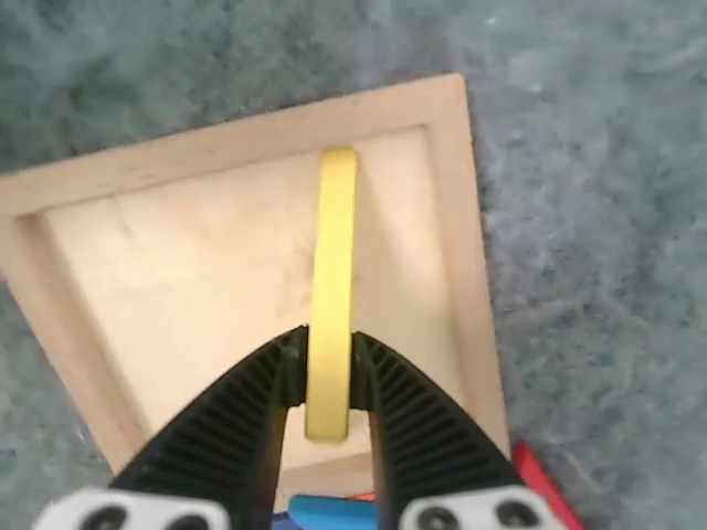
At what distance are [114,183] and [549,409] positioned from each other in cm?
14.7

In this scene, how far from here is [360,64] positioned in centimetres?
12.1

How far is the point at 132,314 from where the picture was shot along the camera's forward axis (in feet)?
0.475

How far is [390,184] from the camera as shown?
5.23 inches

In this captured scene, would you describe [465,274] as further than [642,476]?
No

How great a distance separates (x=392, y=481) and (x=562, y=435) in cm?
11.3

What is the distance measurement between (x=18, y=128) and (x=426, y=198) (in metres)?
0.103

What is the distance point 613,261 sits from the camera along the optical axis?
145mm

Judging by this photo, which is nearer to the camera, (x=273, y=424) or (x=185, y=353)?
(x=273, y=424)

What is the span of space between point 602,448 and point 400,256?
0.342 ft

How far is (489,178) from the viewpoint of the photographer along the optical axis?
5.24 inches

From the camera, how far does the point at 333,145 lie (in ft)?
0.416

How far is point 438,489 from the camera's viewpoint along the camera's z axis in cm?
7.9

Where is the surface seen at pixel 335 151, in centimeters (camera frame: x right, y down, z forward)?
(-0.3, -2.8, 12.8)

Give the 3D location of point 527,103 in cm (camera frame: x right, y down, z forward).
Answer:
(4.5, -3.9, 12.6)

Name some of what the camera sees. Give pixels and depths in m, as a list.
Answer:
- tray (221, 133): 0.123 m

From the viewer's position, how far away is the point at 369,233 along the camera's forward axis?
5.44 inches
